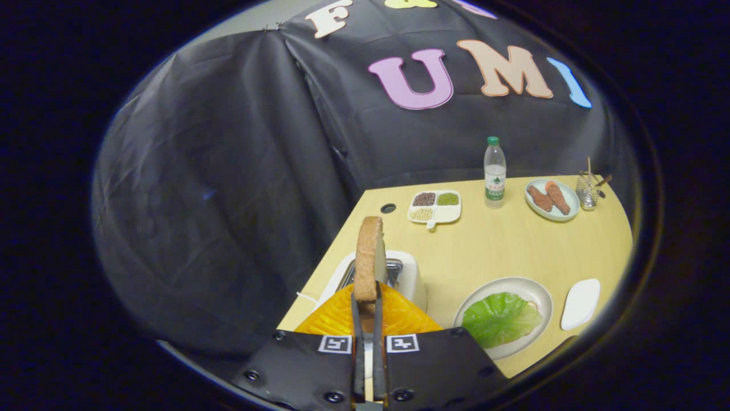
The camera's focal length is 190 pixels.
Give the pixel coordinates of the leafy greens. x=499, y=319
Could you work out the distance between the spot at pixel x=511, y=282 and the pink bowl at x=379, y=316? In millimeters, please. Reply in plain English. The camera can't see the pink bowl from here.
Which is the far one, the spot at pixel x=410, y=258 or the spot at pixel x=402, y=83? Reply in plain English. Given the spot at pixel x=410, y=258 and the spot at pixel x=402, y=83, the farther one from the lens is the spot at pixel x=402, y=83.
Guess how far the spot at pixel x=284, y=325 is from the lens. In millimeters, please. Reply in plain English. In camera coordinates, the spot at pixel x=284, y=325 has a depth of 353 millimetres.
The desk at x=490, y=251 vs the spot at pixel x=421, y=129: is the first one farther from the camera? No.
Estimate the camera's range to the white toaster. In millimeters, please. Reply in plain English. The white toaster has a depth from the camera of 223 millimetres.
